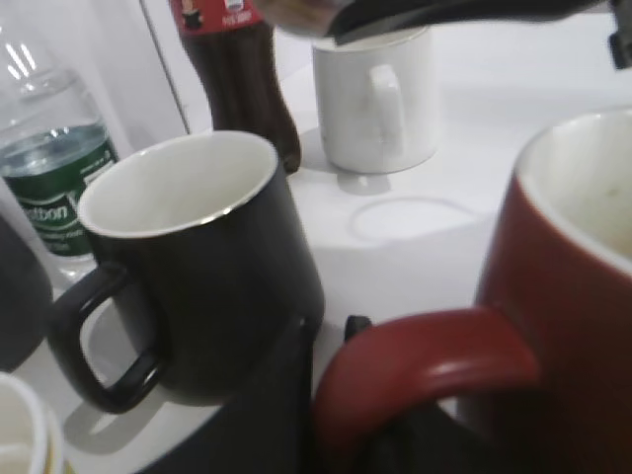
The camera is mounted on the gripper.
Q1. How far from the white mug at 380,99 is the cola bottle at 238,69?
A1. 9.2cm

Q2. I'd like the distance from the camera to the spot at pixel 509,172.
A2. 31.2cm

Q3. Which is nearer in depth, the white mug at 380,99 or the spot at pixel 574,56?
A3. The white mug at 380,99

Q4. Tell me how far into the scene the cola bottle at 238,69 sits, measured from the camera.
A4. 30.9cm

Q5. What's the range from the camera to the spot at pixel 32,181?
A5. 24.6cm

